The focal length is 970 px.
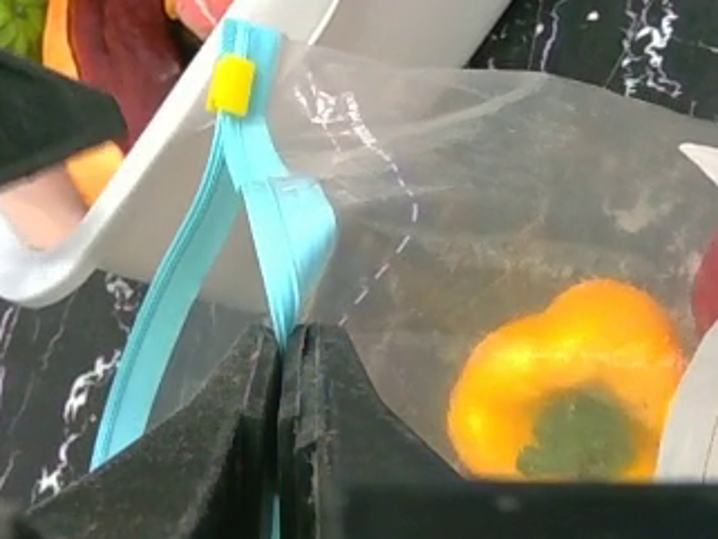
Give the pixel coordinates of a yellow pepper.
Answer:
[567, 370]

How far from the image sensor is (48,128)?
248mm

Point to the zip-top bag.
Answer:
[441,191]

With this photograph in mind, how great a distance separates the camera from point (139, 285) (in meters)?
0.569

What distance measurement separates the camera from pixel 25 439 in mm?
586

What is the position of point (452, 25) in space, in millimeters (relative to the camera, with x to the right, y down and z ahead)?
(42, -110, 436)

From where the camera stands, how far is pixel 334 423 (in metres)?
0.103

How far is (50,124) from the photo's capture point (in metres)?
0.248

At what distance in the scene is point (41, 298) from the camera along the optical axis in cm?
37.1

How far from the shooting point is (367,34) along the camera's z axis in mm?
399

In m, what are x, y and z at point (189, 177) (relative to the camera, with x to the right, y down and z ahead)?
(-0.067, -0.036, 0.378)

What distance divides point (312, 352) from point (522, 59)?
353 mm

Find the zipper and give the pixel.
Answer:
[256, 168]

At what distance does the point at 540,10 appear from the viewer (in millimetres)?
458

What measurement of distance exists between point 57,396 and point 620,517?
58.3cm

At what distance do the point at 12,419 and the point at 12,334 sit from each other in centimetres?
6.0
